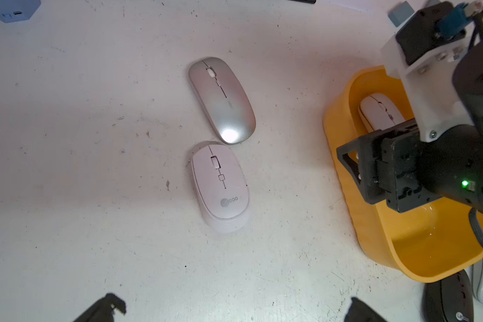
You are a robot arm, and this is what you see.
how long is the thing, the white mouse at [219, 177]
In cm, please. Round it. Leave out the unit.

10

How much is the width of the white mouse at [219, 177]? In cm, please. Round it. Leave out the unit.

6

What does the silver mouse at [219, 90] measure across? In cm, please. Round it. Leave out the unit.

6

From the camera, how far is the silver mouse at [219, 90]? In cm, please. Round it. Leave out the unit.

31

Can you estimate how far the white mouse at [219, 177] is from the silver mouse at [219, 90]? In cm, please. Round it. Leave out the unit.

11

